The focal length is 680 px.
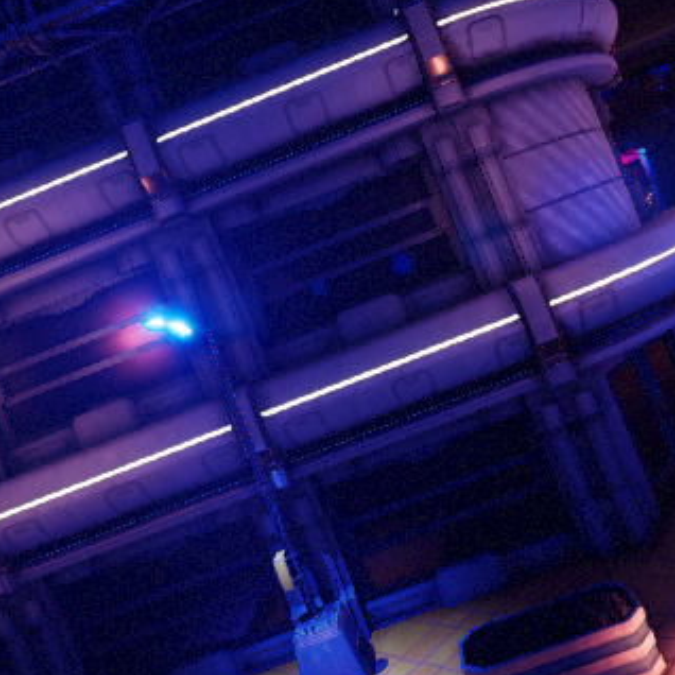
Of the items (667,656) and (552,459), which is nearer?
(667,656)

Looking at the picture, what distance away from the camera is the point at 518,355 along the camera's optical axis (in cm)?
1063

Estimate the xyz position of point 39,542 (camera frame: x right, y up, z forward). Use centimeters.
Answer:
(-489, -331, 1165)

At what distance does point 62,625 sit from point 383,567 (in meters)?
5.70

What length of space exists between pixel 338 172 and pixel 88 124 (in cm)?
466

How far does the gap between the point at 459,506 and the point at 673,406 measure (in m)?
4.71

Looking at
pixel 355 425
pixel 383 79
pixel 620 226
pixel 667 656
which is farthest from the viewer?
pixel 620 226

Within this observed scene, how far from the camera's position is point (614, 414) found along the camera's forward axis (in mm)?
11592

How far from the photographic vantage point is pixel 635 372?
41.0ft

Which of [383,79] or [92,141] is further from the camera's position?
[92,141]

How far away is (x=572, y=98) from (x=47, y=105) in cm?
948

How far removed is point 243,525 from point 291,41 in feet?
27.9

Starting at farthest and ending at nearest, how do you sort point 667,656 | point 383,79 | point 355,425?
point 355,425
point 383,79
point 667,656

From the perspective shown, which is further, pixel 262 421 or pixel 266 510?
pixel 266 510

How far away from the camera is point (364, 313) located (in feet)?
37.9

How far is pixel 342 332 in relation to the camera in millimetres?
11639

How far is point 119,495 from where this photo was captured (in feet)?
36.9

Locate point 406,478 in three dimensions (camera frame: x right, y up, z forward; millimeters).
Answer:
(1218, -2409, 12093)

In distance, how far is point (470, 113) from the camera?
1099cm

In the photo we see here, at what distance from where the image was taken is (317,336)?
11774 millimetres

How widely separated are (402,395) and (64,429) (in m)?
6.10

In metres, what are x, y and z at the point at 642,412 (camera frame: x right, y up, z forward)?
(5.53, -1.32, 12.33)

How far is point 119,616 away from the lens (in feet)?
41.9
